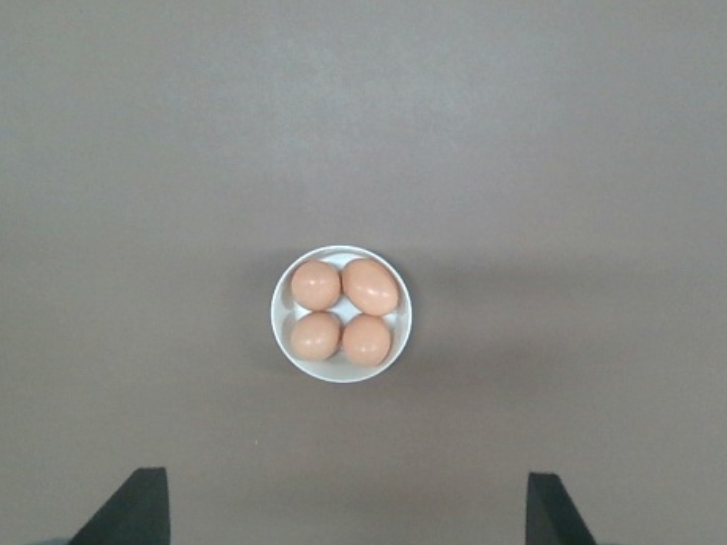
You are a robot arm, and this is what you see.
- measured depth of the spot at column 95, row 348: 0.588 meters
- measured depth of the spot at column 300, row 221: 0.556 meters
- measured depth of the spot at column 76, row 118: 0.552 meters
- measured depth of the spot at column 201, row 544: 0.618 meters
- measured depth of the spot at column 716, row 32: 0.507 meters
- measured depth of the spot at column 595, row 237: 0.543 meters
